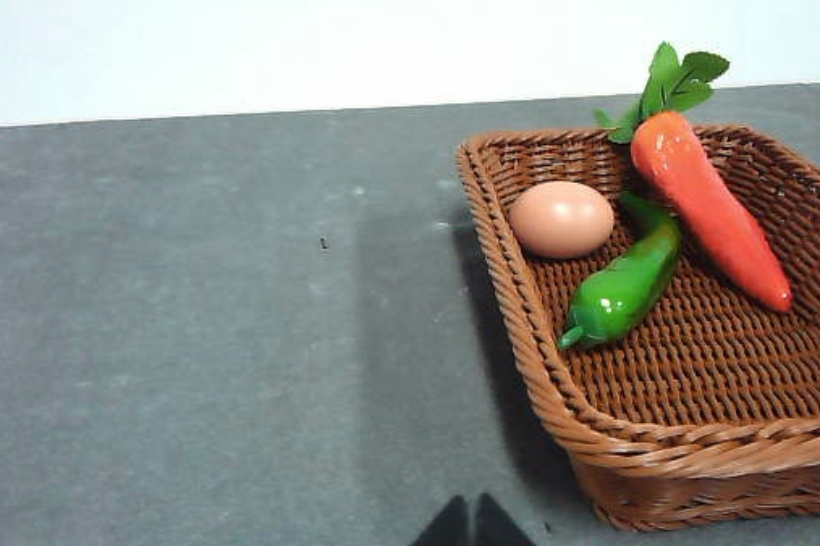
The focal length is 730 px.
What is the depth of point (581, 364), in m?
0.344
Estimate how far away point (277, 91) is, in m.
0.692
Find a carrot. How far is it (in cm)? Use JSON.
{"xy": [707, 199], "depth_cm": 40.5}
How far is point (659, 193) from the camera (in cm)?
42.9
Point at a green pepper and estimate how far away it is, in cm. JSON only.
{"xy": [626, 285], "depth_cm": 34.6}
